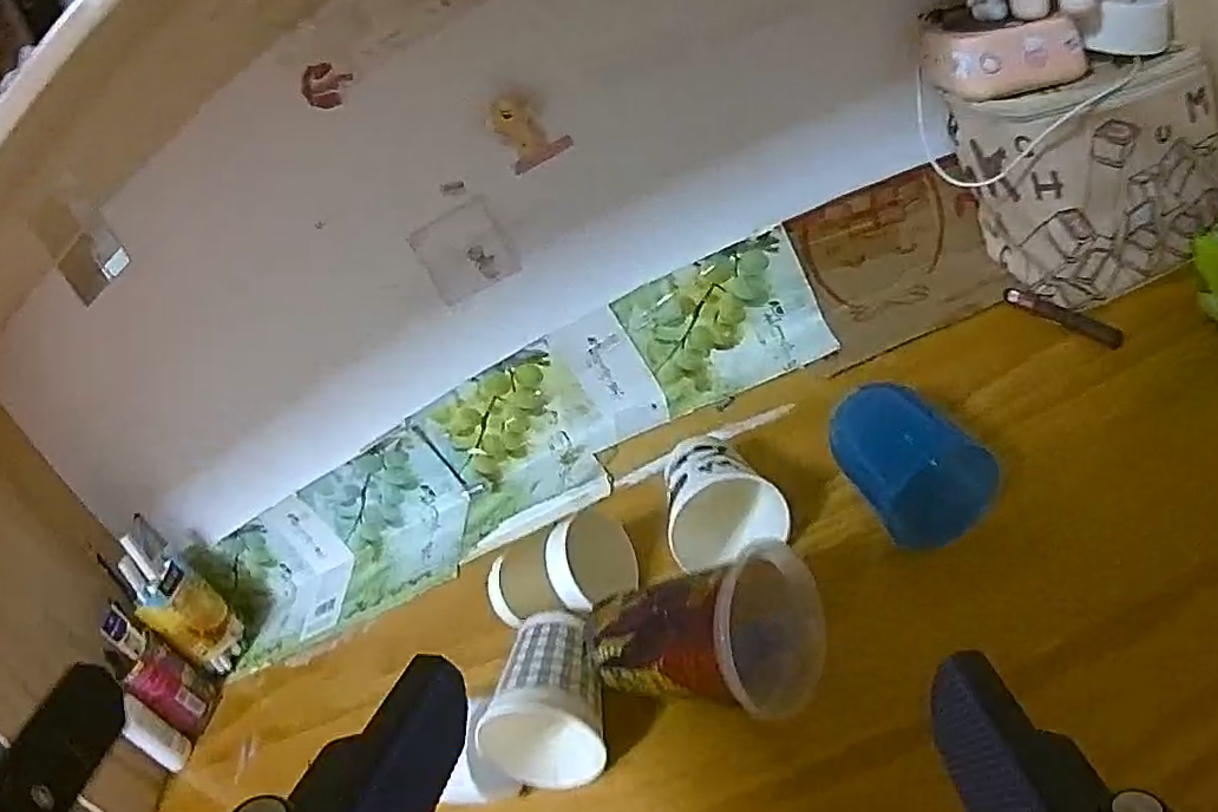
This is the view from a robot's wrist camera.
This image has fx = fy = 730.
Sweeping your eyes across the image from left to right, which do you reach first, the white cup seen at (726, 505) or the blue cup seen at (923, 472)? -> The white cup
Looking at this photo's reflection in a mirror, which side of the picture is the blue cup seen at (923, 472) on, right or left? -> Left
